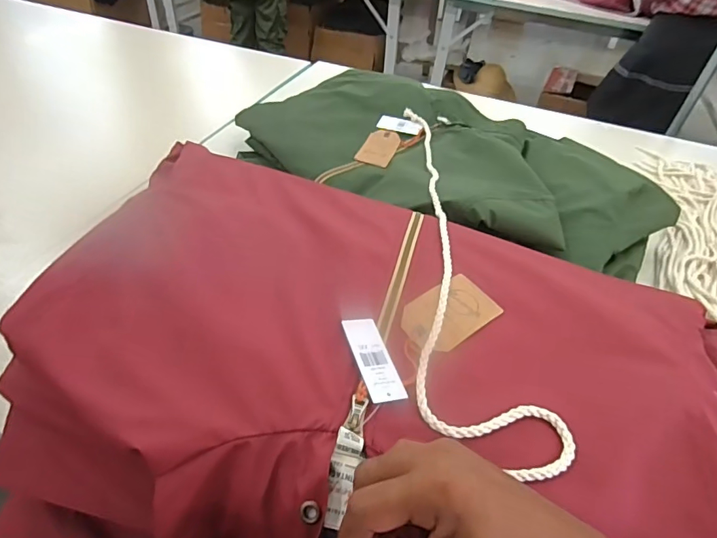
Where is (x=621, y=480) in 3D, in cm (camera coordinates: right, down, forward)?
(19.3, 15.5, 33.9)

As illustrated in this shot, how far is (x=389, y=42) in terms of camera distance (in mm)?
2410

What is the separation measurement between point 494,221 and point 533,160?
242mm

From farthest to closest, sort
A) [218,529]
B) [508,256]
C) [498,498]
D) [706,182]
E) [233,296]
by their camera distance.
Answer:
[706,182] > [508,256] > [233,296] > [218,529] > [498,498]

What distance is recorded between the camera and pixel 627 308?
17.74 inches

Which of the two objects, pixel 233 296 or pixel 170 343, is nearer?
pixel 170 343

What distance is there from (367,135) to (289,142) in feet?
0.46

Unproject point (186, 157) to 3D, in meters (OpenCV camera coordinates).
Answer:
(-0.204, -0.132, 0.536)

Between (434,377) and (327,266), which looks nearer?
(434,377)

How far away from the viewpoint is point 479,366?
398 millimetres

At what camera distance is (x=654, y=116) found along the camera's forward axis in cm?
207.9

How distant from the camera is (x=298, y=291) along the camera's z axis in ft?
1.37

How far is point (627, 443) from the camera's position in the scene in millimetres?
355

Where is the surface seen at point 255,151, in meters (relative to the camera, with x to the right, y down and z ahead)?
(-0.190, -0.216, 0.833)

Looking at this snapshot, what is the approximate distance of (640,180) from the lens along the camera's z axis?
2.363 ft

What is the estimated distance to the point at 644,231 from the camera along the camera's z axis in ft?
2.27

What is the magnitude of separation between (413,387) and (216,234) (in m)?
0.23

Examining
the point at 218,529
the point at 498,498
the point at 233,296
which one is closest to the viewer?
the point at 498,498

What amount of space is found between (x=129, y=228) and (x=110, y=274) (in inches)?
2.24

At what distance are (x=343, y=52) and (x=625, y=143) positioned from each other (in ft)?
6.21

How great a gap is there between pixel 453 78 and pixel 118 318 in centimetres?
249.3

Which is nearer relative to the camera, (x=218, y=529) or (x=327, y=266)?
(x=218, y=529)

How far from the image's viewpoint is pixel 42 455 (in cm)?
36.7
